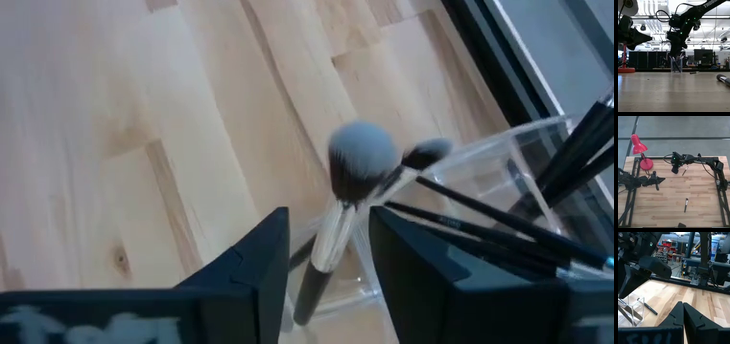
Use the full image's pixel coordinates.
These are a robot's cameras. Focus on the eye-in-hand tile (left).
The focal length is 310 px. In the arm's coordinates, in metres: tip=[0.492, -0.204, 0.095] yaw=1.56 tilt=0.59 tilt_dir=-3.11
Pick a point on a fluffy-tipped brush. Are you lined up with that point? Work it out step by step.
Fluffy-tipped brush: at (348, 182)
Where the gripper would land: (335, 221)
Offset right in the image: about 0.003 m
Offset up in the image: about 0.010 m
Image right, in the arm's axes = (cos(yaw), sin(yaw)) = (cos(1.56), sin(1.56)) = (0.011, 1.000)
Image up, in the arm's axes = (-sin(yaw), cos(yaw)) = (-1.000, 0.011)
Move = offset right * image right + offset up * image up = 0.003 * (0.011, 1.000) + 0.010 * (-1.000, 0.011) = (-0.010, 0.003) m
Target = tip + move = (0.492, -0.204) + (-0.010, 0.003) = (0.482, -0.201) m
Distance to move = sqrt((-0.010)^2 + 0.003^2) = 0.010 m
Lined up (within 0.02 m)? 0.010 < 0.02, so yes
